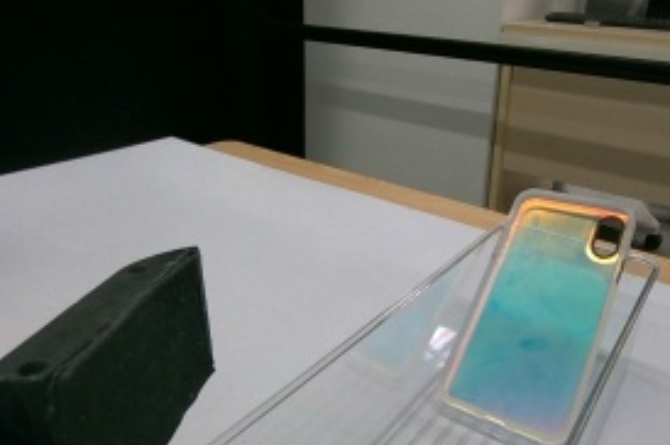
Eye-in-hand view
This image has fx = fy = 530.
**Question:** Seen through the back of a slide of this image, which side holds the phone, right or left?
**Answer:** left

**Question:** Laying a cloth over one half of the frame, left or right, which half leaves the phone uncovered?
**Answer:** left

